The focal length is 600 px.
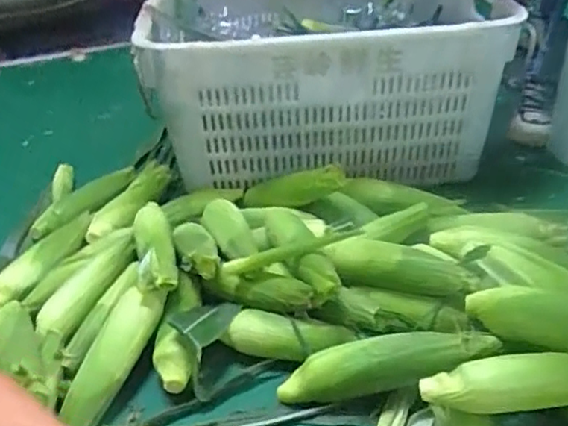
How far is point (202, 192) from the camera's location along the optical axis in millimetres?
1024

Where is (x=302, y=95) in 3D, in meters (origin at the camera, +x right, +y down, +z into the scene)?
(0.030, -0.187, 0.978)

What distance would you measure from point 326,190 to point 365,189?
85mm

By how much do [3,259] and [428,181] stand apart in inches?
29.08

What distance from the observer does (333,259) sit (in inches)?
31.11

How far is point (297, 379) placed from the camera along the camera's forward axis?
700 mm

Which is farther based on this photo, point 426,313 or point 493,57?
point 493,57

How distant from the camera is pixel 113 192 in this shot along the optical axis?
42.25 inches

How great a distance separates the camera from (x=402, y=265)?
2.414ft

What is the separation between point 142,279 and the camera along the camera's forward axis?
76.5 centimetres

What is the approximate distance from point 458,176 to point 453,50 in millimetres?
251

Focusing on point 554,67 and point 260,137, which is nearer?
point 260,137

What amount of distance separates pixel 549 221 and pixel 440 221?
183 mm

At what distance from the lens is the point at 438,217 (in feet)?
3.062

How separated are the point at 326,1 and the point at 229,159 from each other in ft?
1.153

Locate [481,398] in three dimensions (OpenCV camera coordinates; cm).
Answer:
(20.3, 19.1, 59.6)

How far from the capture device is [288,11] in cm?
120.0

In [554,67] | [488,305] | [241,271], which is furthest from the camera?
[554,67]

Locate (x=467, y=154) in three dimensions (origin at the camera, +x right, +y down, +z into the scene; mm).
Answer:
(316, -100, 1029)

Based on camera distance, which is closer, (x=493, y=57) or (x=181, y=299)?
(x=181, y=299)

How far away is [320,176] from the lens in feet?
3.073

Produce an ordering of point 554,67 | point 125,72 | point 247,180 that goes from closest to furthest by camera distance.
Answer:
point 247,180, point 554,67, point 125,72

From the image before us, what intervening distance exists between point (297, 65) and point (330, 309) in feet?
1.287
